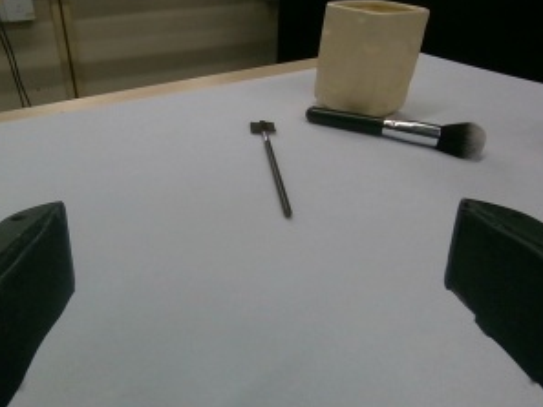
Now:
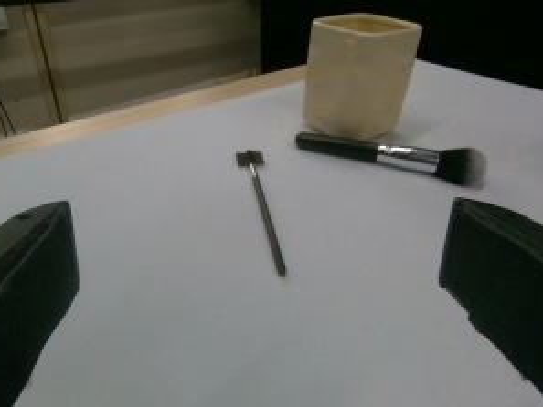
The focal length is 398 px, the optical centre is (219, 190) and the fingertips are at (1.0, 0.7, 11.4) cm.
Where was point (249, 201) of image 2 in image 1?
[261, 164]
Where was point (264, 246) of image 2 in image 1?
[273, 199]
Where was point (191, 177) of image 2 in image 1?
[206, 141]
